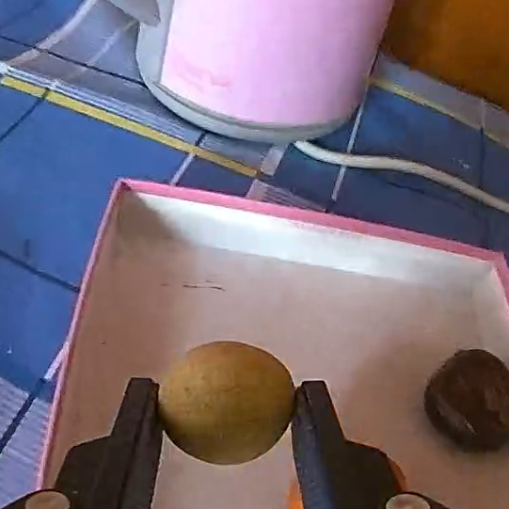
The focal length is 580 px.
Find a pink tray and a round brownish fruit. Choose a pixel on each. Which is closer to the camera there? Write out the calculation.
Pink tray: at (452, 321), depth ≈ 26.1 cm
Round brownish fruit: at (226, 402), depth ≈ 10.4 cm
Comparison: 10.4 < 26.1
Closer to the camera: round brownish fruit
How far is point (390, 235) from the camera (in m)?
0.257
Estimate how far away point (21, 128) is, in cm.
30.0
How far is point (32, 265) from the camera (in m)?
0.242
